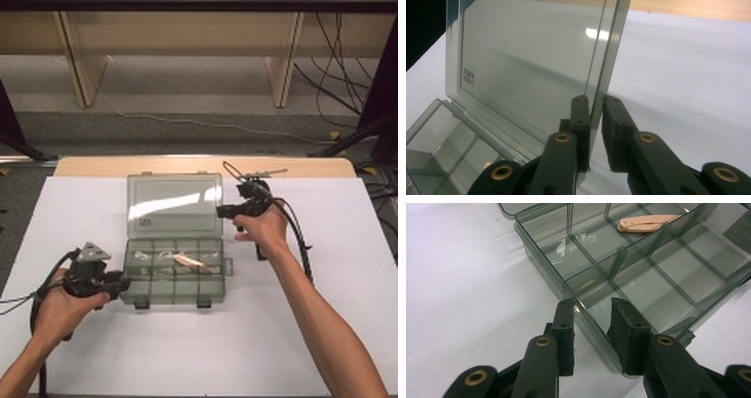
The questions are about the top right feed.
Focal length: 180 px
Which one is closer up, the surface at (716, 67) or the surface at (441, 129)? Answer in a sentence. Of the surface at (716, 67) and the surface at (441, 129), the lower depth value goes to the surface at (716, 67).
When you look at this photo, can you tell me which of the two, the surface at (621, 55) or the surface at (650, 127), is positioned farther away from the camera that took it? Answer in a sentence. As for the surface at (621, 55) and the surface at (650, 127), the farther away is the surface at (621, 55).
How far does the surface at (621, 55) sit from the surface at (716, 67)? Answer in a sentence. A straight line from the surface at (716, 67) to the surface at (621, 55) would be 8.7 cm long.
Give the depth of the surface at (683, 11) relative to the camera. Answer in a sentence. The surface at (683, 11) appears at a camera distance of 22.2 cm.
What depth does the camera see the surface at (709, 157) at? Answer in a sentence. In camera coordinates, the surface at (709, 157) has a depth of 12.8 cm.
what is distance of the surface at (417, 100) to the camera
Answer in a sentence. The estimated depth of the surface at (417, 100) from the camera is 29.3 cm.
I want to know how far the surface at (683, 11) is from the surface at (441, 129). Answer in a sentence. In the real scene, the surface at (683, 11) and the surface at (441, 129) are separated by 33.7 cm, point to point.
